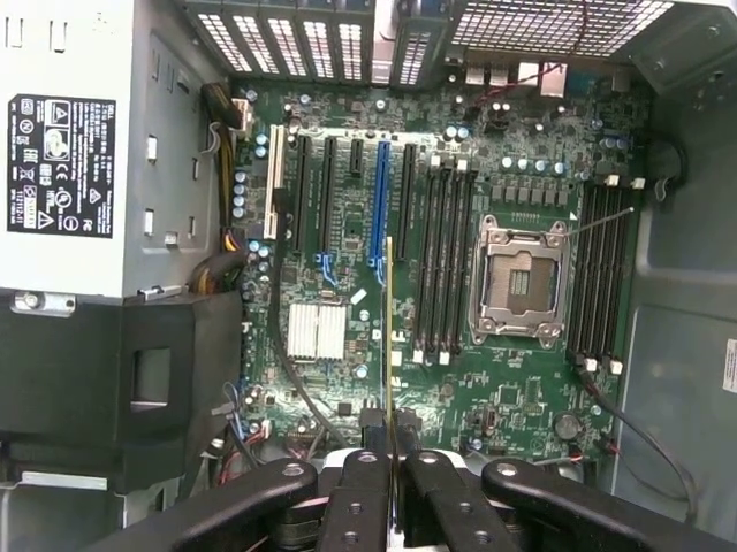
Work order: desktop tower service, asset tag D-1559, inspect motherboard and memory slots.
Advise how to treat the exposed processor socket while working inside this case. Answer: Avoid touching its delicate contacts
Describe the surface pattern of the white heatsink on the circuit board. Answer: Parallel ridges or fins
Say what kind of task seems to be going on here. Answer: Assembling or repairing a desktop computer
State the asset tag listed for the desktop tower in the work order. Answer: D-1559
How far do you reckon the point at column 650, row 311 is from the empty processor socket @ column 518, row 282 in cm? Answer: 9.9cm
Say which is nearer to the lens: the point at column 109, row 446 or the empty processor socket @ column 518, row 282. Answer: the point at column 109, row 446
